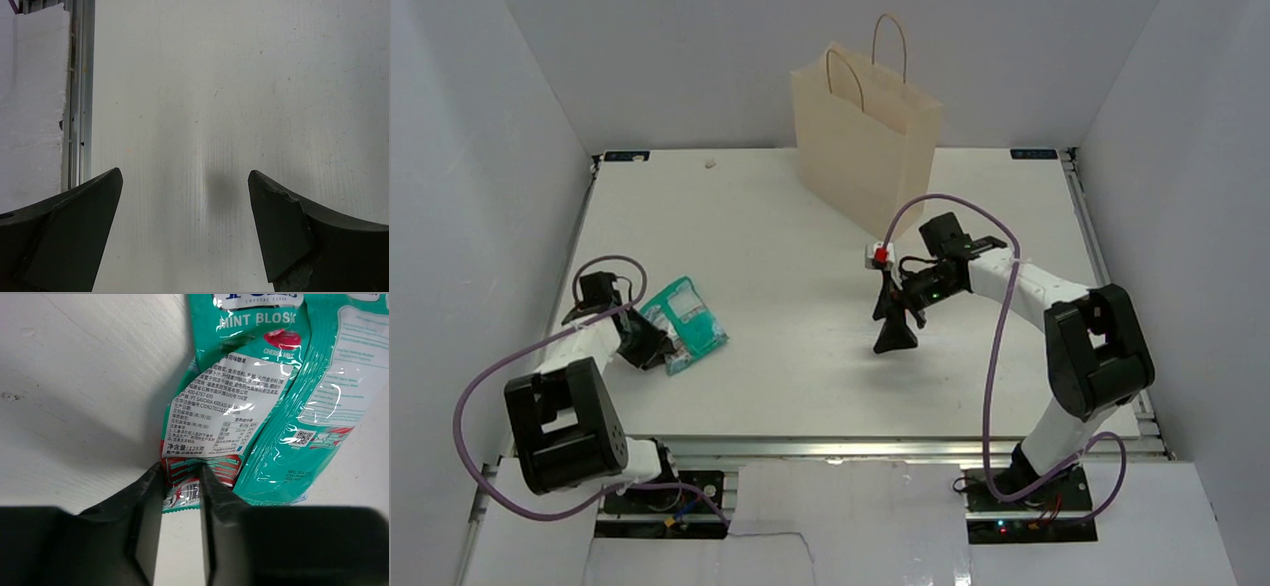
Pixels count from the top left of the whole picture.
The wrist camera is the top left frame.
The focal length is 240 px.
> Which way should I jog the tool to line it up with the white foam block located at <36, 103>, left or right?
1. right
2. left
2
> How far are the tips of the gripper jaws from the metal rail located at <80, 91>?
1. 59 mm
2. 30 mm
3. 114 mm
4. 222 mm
4
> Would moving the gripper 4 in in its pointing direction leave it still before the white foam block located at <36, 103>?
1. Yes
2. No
1
